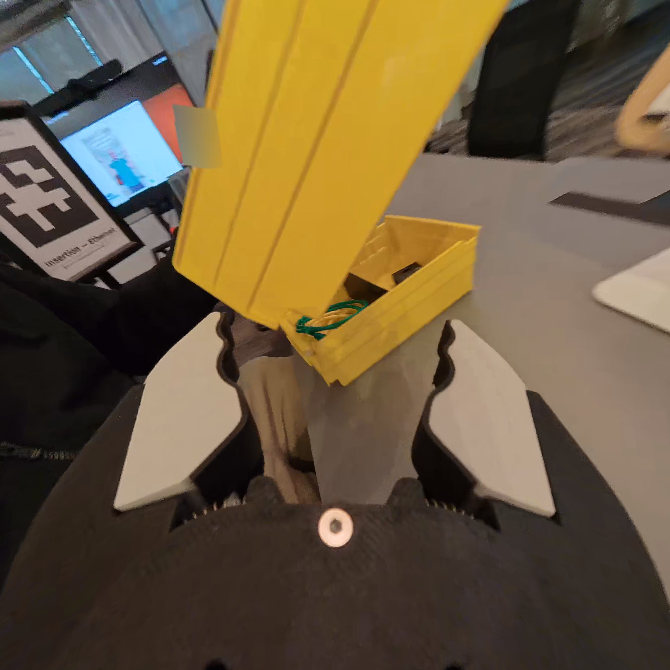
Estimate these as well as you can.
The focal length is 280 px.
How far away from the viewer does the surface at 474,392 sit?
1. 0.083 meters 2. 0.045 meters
1.
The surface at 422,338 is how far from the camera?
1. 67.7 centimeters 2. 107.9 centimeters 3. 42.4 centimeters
3.
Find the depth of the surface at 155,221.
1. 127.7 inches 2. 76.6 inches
1.
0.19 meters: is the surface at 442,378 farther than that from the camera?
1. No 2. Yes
1.
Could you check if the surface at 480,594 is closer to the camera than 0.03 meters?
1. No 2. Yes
1.
